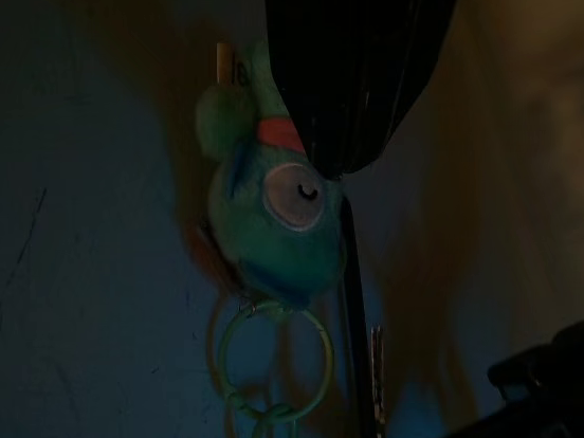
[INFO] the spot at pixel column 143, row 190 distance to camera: 15.0 cm
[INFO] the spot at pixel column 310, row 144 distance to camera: 9.4 cm
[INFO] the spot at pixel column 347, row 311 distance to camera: 20.5 cm
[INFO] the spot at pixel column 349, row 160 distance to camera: 9.6 cm
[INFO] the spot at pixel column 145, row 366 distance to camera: 13.7 cm
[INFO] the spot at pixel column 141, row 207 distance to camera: 14.8 cm
